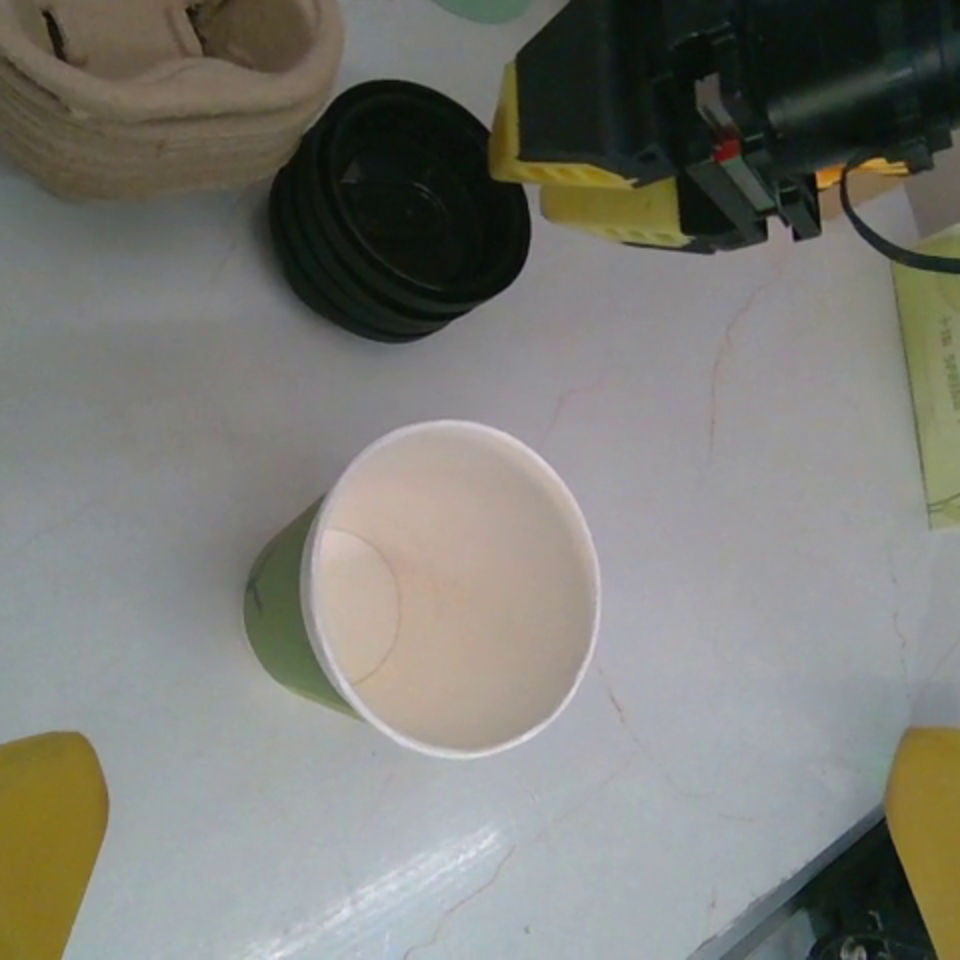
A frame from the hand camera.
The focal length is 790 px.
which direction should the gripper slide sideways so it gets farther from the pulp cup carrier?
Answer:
Right.
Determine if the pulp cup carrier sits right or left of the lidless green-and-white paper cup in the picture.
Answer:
Left.
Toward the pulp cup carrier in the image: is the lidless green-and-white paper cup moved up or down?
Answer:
Up.
